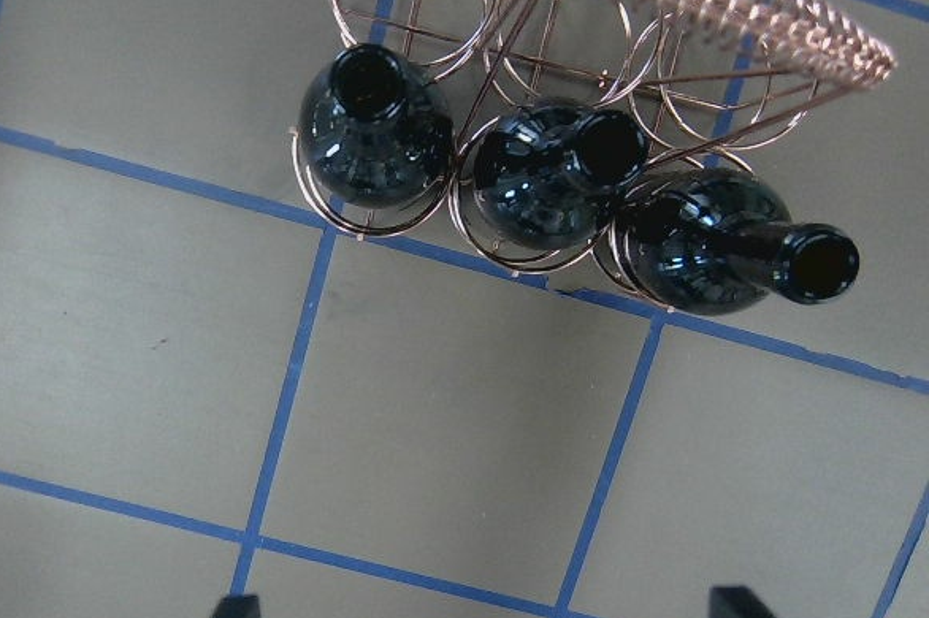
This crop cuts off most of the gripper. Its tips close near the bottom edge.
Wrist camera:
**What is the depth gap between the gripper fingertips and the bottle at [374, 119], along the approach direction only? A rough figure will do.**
96 millimeters.

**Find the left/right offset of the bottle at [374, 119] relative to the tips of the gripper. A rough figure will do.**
Left: 29 millimeters.

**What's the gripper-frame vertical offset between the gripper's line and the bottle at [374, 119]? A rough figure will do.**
Up: 123 millimeters.

